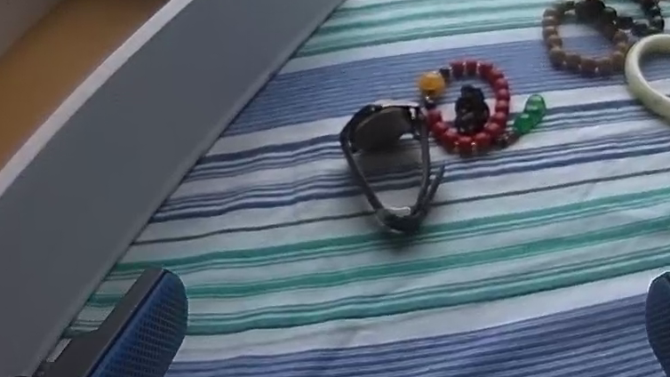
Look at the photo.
the dark wristwatch at (375,129) est. width: 2 inches.
the dark wristwatch at (375,129) overall length: 3 inches.
